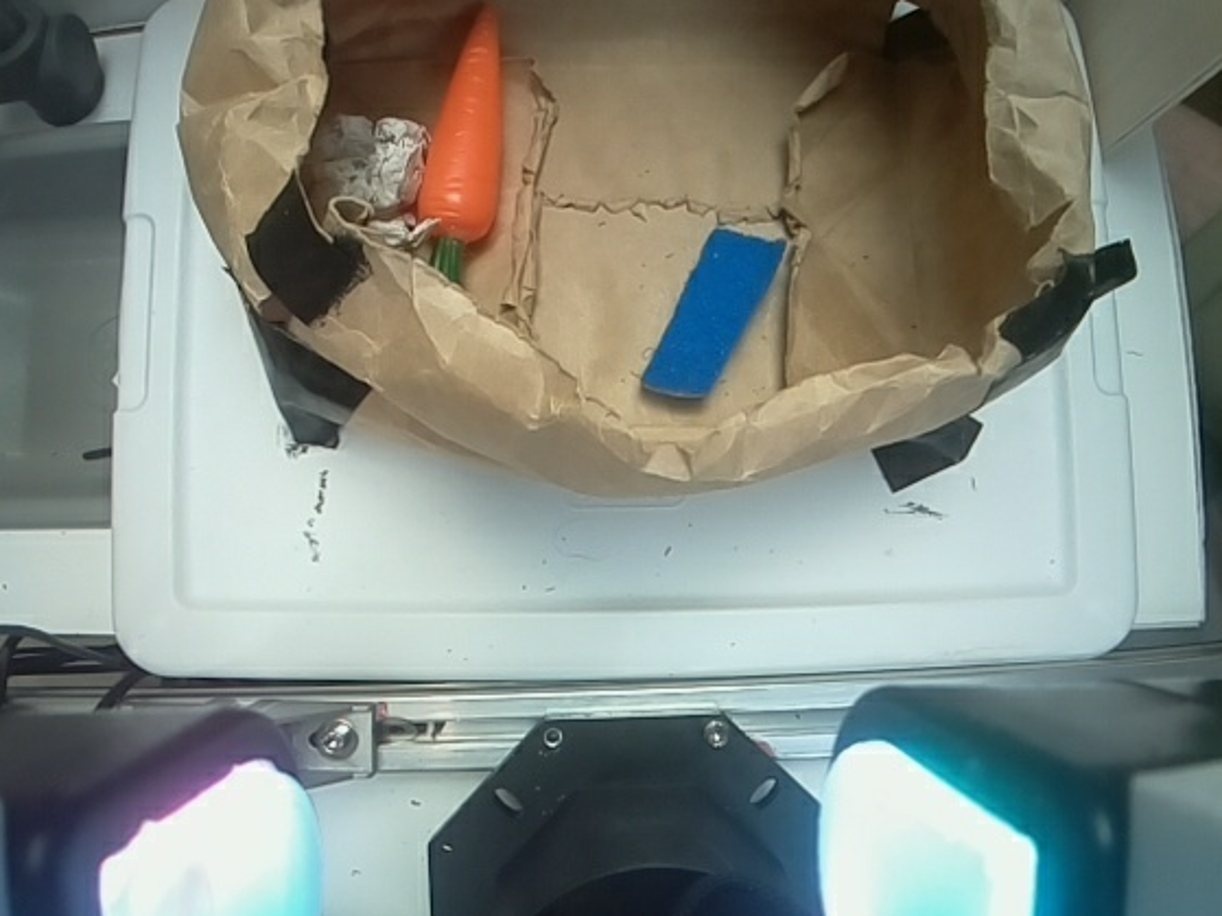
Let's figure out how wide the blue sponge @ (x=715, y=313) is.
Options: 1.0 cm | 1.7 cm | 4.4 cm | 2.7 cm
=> 2.7 cm
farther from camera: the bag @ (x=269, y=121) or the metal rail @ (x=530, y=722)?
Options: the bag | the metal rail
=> the metal rail
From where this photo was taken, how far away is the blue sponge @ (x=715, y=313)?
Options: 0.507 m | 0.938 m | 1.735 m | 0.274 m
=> 0.274 m
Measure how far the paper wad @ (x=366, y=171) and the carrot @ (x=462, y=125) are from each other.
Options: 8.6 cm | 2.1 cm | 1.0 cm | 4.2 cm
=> 4.2 cm
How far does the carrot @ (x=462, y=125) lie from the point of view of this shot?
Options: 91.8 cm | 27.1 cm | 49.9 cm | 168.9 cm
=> 27.1 cm
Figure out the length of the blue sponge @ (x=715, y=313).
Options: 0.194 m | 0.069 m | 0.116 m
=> 0.069 m
